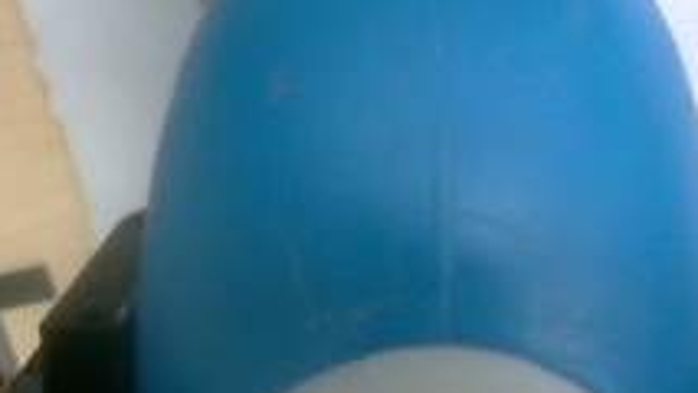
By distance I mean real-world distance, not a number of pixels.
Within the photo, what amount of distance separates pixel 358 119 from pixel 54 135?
351 millimetres

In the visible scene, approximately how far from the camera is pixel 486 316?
64 mm

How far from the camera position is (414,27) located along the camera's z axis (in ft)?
0.238

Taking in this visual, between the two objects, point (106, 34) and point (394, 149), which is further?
point (106, 34)

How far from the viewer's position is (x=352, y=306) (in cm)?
6.6

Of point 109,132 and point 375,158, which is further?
point 109,132

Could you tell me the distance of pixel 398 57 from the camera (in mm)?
71

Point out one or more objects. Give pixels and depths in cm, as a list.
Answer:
- blue bottle [434, 162]: 6.7 cm

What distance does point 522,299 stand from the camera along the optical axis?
0.215 ft

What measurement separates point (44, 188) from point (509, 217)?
37.2 centimetres

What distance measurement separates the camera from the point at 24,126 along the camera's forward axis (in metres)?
0.381

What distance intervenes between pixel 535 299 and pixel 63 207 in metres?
0.370

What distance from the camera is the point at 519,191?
68 mm

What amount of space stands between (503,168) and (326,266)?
0.062 feet

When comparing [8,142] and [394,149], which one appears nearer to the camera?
[394,149]

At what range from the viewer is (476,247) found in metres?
0.066

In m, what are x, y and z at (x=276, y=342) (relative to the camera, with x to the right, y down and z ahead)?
(-0.007, 0.014, 0.066)

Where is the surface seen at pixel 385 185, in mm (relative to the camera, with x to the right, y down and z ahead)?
(3, -1, 67)
